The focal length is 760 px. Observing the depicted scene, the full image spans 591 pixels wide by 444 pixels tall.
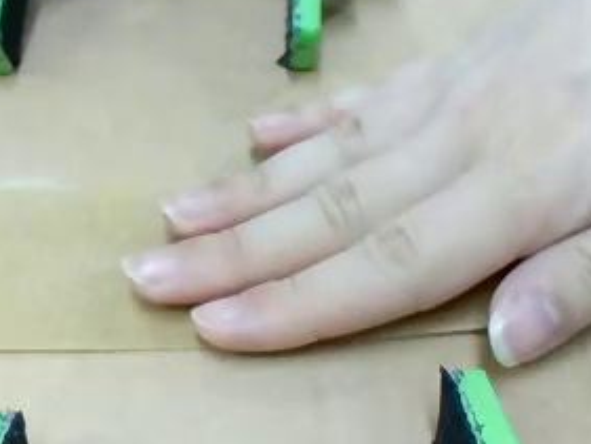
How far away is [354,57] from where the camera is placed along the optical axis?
0.739 ft

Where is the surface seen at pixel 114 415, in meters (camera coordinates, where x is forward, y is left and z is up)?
(0.151, 0.037, -0.040)

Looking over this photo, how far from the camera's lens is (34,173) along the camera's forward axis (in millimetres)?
191

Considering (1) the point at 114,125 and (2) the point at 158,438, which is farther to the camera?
(1) the point at 114,125

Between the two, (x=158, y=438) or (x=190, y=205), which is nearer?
(x=158, y=438)

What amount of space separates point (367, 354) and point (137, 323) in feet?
0.166

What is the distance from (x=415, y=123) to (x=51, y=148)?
95 mm

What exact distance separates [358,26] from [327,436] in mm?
135

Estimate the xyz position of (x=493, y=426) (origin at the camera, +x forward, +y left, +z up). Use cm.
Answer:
(11.9, -3.2, -3.3)

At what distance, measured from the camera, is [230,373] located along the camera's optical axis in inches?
6.25

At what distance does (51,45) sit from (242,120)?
0.069 metres

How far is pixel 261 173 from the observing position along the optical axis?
0.181 metres

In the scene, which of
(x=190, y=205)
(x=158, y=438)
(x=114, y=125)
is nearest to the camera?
(x=158, y=438)

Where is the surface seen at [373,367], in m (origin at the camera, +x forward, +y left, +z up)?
(0.161, -0.017, -0.031)

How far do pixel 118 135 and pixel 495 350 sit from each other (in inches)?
4.40

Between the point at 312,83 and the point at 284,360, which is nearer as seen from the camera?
the point at 284,360

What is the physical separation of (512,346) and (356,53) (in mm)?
108

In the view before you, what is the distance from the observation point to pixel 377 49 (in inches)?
8.99

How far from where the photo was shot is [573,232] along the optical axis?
0.157 meters

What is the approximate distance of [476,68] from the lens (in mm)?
174

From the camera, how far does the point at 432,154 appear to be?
0.165 meters

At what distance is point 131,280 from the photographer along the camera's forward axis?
0.544ft

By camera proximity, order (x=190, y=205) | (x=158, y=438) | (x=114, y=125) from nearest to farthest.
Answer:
1. (x=158, y=438)
2. (x=190, y=205)
3. (x=114, y=125)
